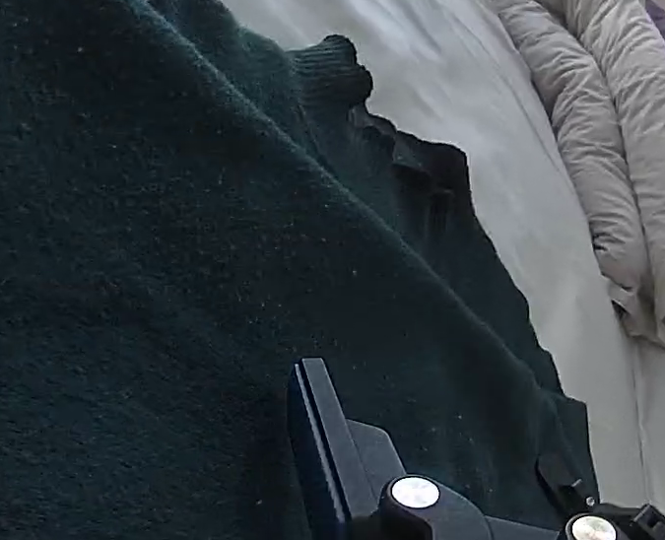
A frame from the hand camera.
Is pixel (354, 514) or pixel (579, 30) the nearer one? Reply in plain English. Between pixel (354, 514) and pixel (579, 30), the one that comes first in depth is pixel (354, 514).
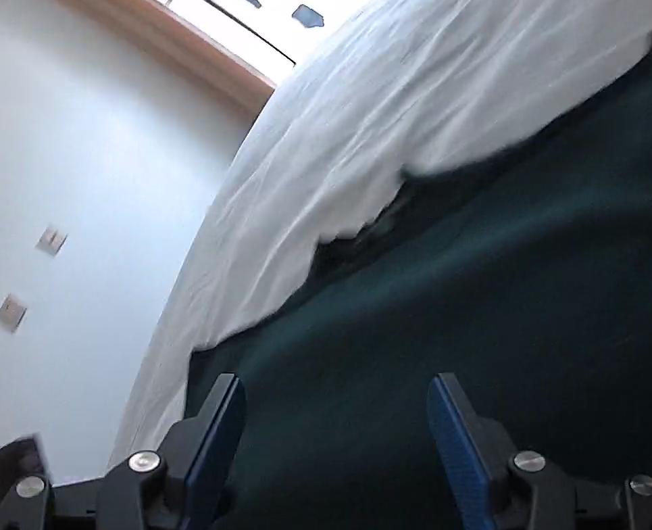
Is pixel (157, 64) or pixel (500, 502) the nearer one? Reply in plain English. Between pixel (157, 64) and pixel (500, 502), the one that comes first in depth is pixel (500, 502).
